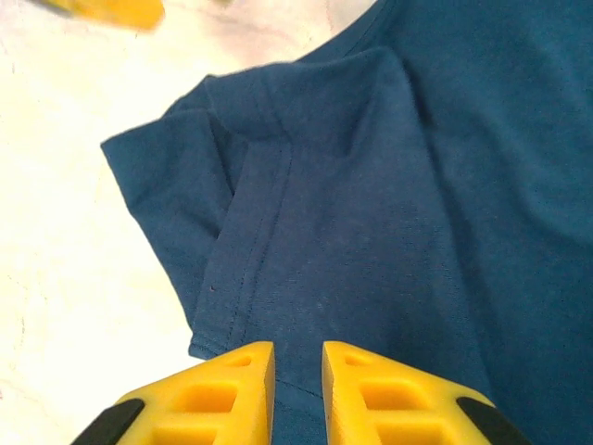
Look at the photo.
range to the surface at (485, 239) = 14.9cm
the surface at (393, 357) camera distance = 13.4cm
camera depth of the surface at (325, 69) = 15.5cm
